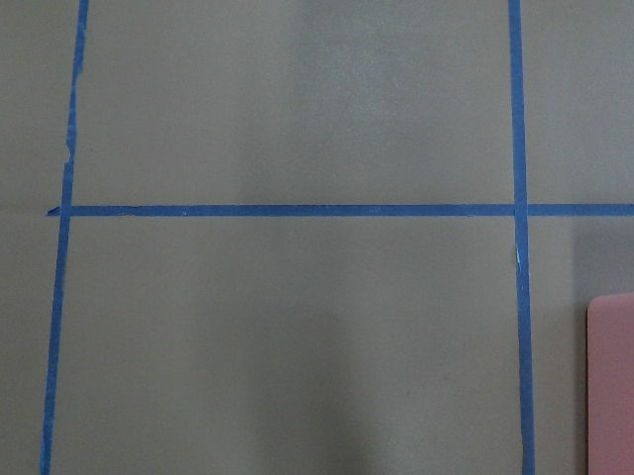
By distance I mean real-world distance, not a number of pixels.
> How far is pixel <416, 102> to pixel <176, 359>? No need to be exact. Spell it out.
three hundred four millimetres
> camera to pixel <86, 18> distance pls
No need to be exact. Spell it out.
four hundred thirty-six millimetres
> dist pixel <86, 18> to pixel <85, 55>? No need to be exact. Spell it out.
thirty-eight millimetres
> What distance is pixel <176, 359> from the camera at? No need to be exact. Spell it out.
three hundred ninety-four millimetres
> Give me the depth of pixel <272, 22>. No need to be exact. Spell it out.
four hundred eighteen millimetres
